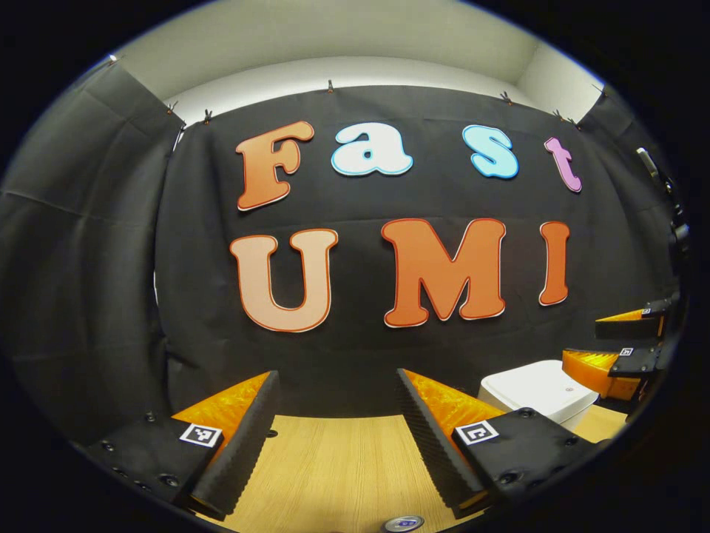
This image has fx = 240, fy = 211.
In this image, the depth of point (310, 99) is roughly 633mm.
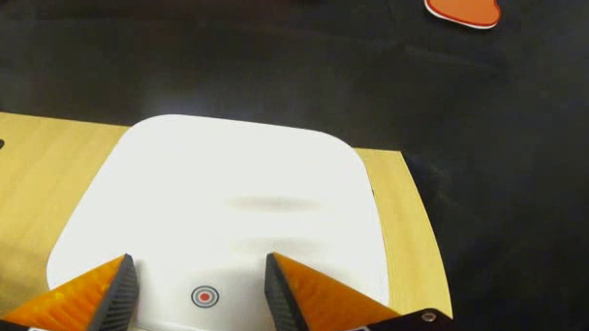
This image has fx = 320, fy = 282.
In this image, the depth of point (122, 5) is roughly 338mm.
